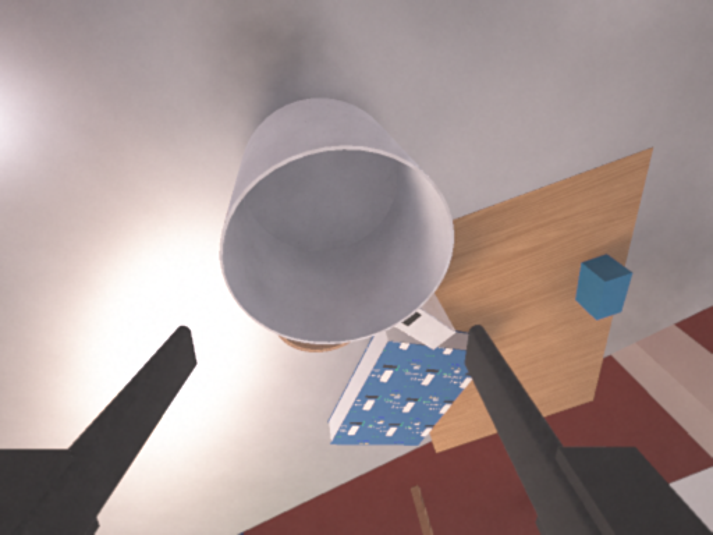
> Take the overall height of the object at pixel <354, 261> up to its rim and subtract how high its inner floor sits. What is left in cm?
10.2
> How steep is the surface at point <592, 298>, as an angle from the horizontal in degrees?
89
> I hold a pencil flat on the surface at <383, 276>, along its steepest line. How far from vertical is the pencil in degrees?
0
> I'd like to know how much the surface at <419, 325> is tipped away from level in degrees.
0
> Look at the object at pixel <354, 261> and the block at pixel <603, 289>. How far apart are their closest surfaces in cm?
22.5
